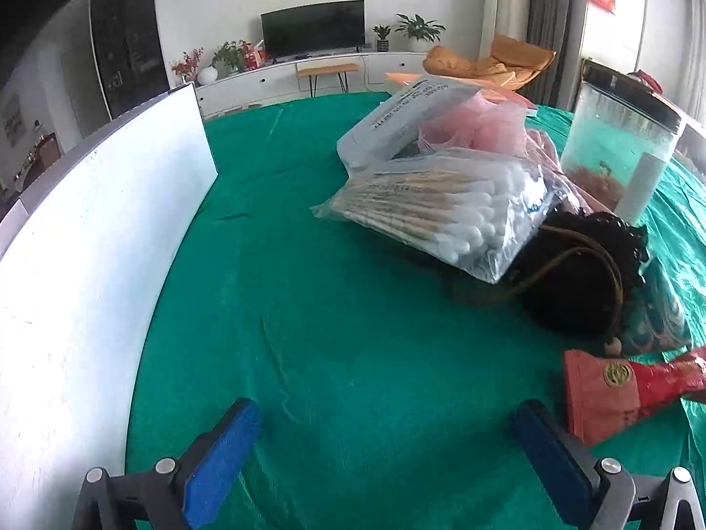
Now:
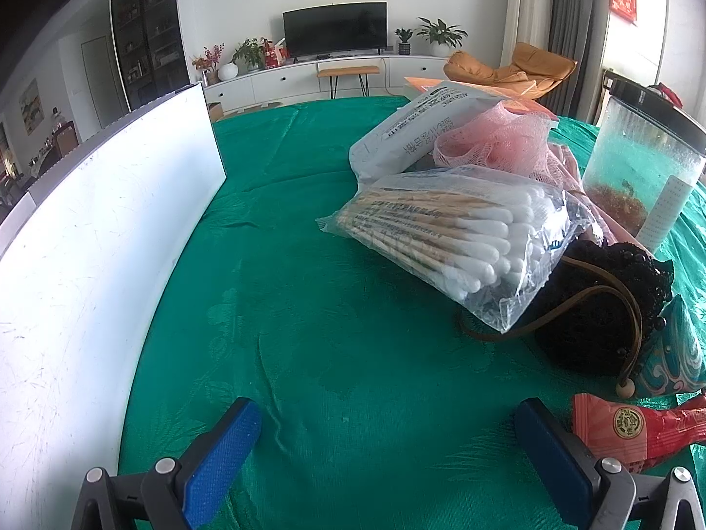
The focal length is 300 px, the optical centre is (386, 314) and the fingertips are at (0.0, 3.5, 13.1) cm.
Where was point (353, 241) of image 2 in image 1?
[348, 223]
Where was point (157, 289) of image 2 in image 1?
[159, 278]
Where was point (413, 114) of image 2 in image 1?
[397, 106]
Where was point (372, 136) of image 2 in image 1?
[359, 128]
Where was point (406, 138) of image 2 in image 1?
[392, 128]
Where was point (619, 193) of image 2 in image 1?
[596, 173]
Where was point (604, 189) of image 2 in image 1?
[581, 169]
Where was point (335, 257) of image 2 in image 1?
[330, 240]
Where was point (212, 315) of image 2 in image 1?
[215, 298]
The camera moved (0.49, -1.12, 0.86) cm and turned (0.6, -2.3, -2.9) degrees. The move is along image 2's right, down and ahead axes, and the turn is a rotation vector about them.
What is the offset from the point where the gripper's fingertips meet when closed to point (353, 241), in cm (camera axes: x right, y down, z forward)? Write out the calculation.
Same point in image 1: (348, 223)
Lens distortion: too large to triangulate
Depth ~ 16.7 cm
Right of the camera ~ -1.9 cm
Down from the camera ~ -4.2 cm
Offset = (right, down, depth) - fingertips = (-1.9, -4.2, 16.7) - (0.0, 3.5, 13.1) = (-1.9, -7.7, 3.6) cm
Between the fingers? no
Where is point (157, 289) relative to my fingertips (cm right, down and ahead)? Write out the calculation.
Same point in image 1: (159, 278)
Lens distortion: noticeable, but triangulation still works here
With the camera's turn undone = (159, 278) rotated by (-0.6, 2.3, 2.9) degrees = (180, 271)
Shift in x = 180 - 157 = 23 px
Pixels from centre = 180 - 386 = -206 px
Depth = (focal length * move right - pixels from centre * move ahead) / shift = (300 * 0.49 - (-206) * 0.86) / 23 = (147 - (-177.16)) / 23 = 324.16 / 23 = 14.1 cm
Right of the camera ~ -13.8 cm
Down from the camera ~ -1.5 cm
Offset = (right, down, depth) - fingertips = (-13.8, -1.5, 14.1) - (0.0, 3.5, 13.1) = (-13.8, -5.0, 1.0) cm
Between the fingers? no
